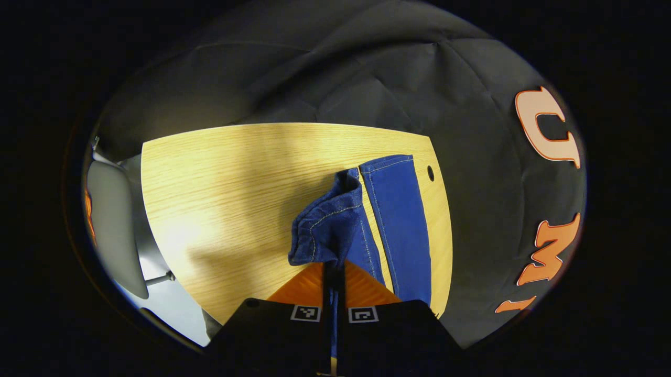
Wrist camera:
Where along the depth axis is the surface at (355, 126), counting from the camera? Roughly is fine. Maybe 12 inches.
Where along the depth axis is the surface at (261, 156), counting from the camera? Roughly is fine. Maybe 7 inches.
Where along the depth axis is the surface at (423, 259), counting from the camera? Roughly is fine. Maybe 15 inches.
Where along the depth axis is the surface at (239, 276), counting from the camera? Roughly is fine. Maybe 5 inches.
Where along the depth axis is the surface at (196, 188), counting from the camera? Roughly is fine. Maybe 5 inches.
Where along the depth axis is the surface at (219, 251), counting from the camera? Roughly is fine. Maybe 5 inches.
